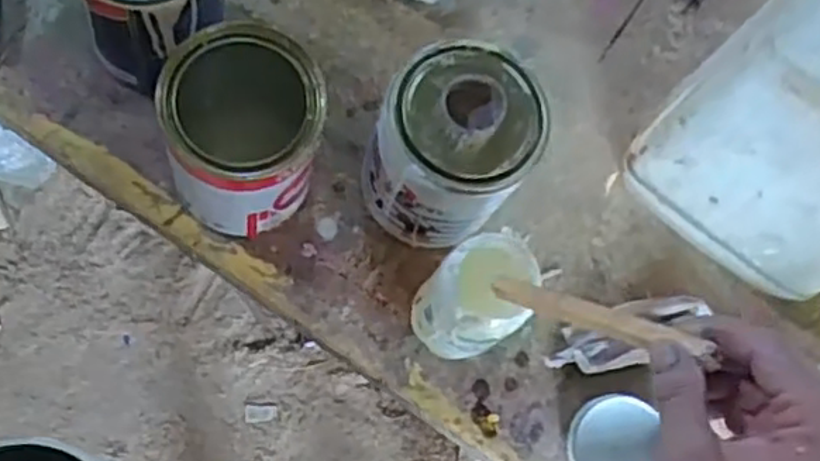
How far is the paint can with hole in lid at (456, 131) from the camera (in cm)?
62.1
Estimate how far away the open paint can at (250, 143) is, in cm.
61.9
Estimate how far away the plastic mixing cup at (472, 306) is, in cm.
60.6
